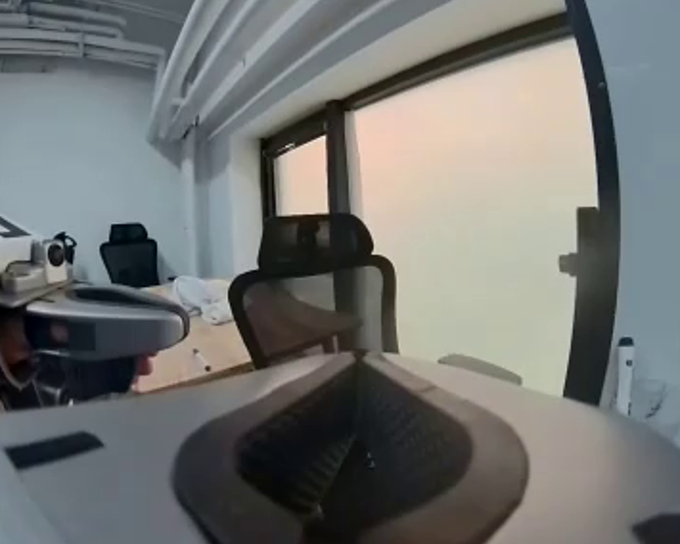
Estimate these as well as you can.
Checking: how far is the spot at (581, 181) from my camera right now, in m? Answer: 0.69
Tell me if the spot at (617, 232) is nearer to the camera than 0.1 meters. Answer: nope
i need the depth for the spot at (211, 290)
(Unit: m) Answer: 1.30
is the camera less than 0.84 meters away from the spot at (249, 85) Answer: nope
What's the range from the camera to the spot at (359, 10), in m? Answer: 0.84
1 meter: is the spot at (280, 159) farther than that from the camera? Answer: yep
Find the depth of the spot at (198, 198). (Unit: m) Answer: 2.55
